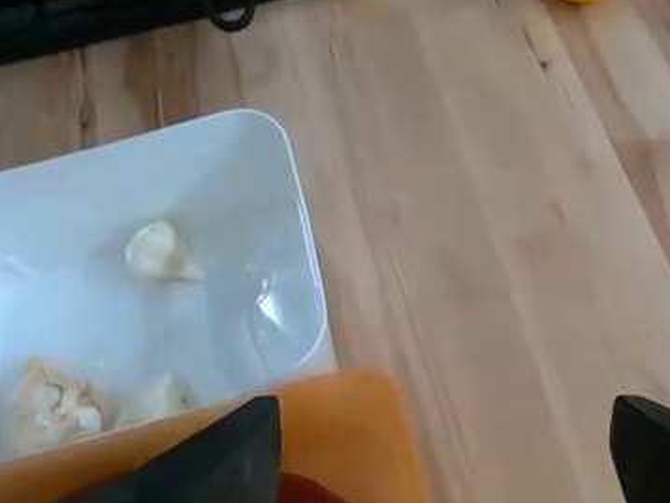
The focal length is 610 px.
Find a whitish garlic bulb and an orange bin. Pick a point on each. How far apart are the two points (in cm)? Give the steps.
Whitish garlic bulb: pixel (157, 249), depth ≈ 32.5 cm
Orange bin: pixel (349, 439), depth ≈ 28.1 cm
Difference in the image plane ≈ 14.1 cm
Depth difference = 32.5 - 28.1 = 4.4 cm
Straight-line distance = sqrt(difference in the image plane^2 + depth difference^2) = sqrt(14.1^2 + 4.4^2) = 14.8 cm
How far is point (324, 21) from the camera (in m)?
0.425
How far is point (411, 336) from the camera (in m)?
0.327
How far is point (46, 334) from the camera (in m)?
0.335
